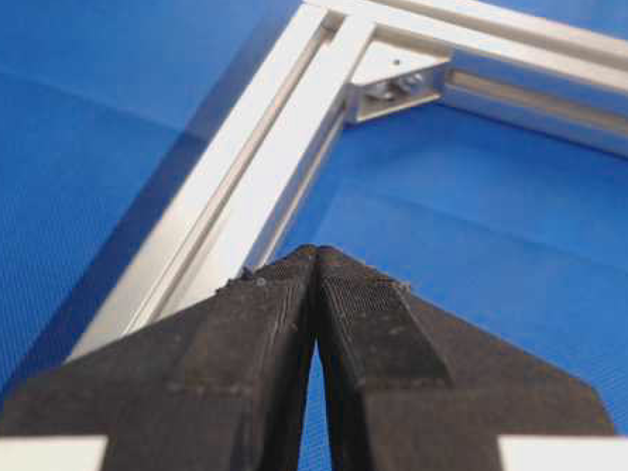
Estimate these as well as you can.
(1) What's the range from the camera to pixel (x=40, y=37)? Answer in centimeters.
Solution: 35.4 cm.
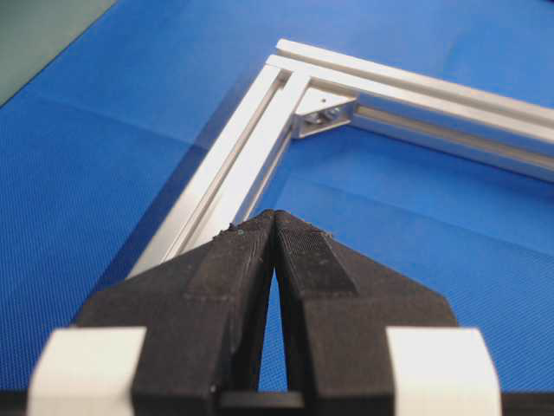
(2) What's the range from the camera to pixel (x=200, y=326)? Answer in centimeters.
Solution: 7.2 cm.
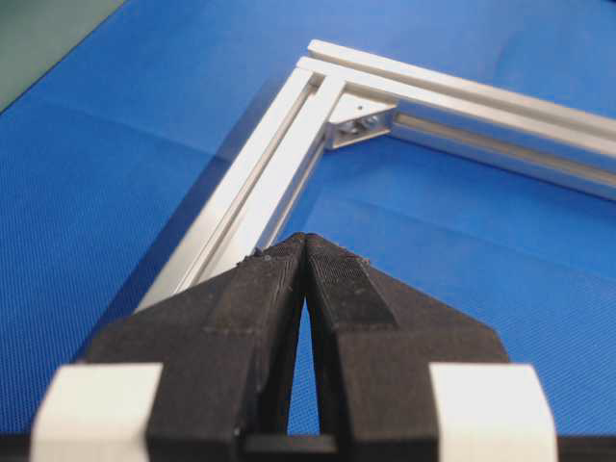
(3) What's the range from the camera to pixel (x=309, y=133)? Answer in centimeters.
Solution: 30.1 cm.
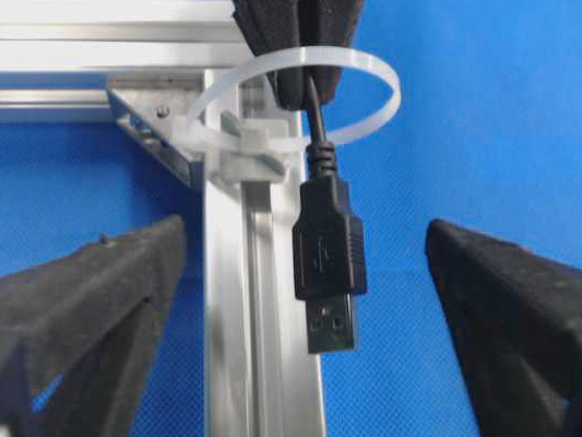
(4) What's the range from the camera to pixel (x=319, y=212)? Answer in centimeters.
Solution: 15.9 cm.
